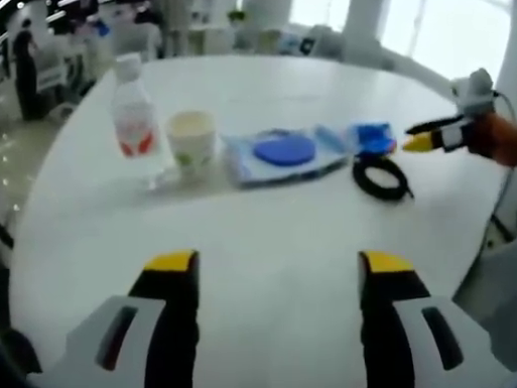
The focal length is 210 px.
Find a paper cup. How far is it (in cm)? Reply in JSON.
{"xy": [190, 129], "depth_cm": 24.5}
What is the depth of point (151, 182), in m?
0.26
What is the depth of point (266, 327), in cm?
15.0
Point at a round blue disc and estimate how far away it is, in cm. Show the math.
Pixel: (289, 150)
Opposite edges: (253, 150), (314, 150)
Span in pixels = 314 - 253 = 61 px
Real span ≈ 10.0 cm
Depth = focal length · real span / span in pixels = 210 · 10.0 / 61 = 34.4 cm
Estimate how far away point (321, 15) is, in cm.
304.5
